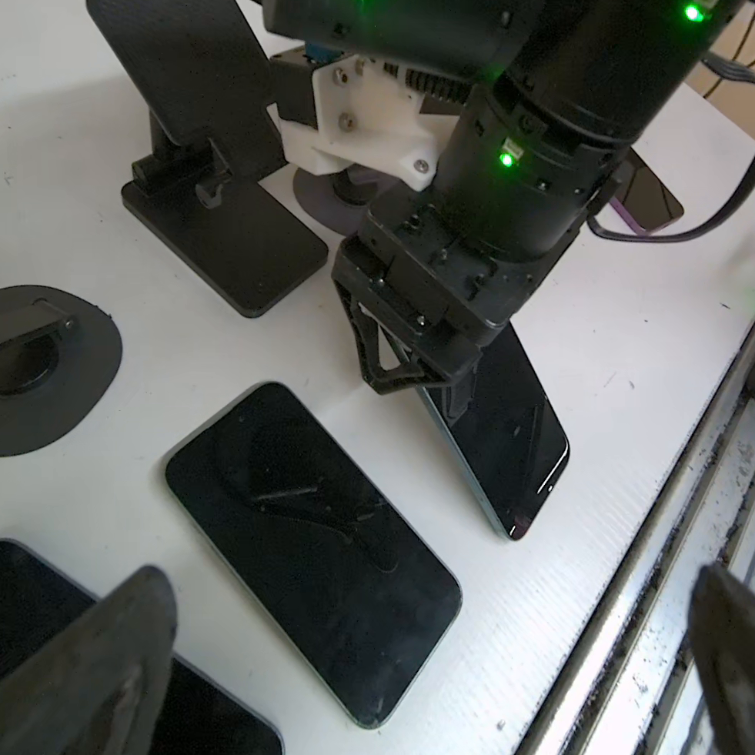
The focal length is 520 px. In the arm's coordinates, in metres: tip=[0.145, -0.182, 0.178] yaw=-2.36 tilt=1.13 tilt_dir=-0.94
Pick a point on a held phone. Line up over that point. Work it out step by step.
Held phone: pixel (503, 449)
Where the gripper would land: (313, 666)
Error right in the image ≈ 0.085 m
Error up in the image ≈ 0.089 m
Image right, in the arm's axes = (cos(yaw), sin(yaw)) = (cos(-2.36), sin(-2.36)) = (-0.710, -0.704)
Image up, in the arm's axes = (-sin(yaw), cos(yaw)) = (0.704, -0.710)
Move = error right · image right + error up · image up = 0.085 · (-0.710, -0.704) + 0.089 · (0.704, -0.710) = (0.002, -0.123) m
Target = tip + move = (0.145, -0.182) + (0.002, -0.123) = (0.147, -0.305) m
Distance to move = √(0.002² + (-0.123)²) = 0.123 m
Lined up before the move (within 0.02 m)? 0.123 ≥ 0.02, so no
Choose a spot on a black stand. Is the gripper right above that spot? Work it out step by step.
Black stand: pixel (184, 72)
Where the gripper would land: (313, 666)
Error right in the image ≈ -0.100 m
Error up in the image ≈ 0.210 m
Image right, in the arm's axes = (cos(yaw), sin(yaw)) = (cos(-2.36), sin(-2.36)) = (-0.710, -0.704)
Image up, in the arm's axes = (-sin(yaw), cos(yaw)) = (0.704, -0.710)
Move = error right · image right + error up · image up = -0.100 · (-0.710, -0.704) + 0.210 · (0.704, -0.710) = (0.219, -0.079) m
Target = tip + move = (0.145, -0.182) + (0.219, -0.079) = (0.364, -0.261) m
Distance to move = √(0.219² + (-0.079)²) = 0.233 m
Lined up (within 0.02 m)? 0.233 ≥ 0.02, so no
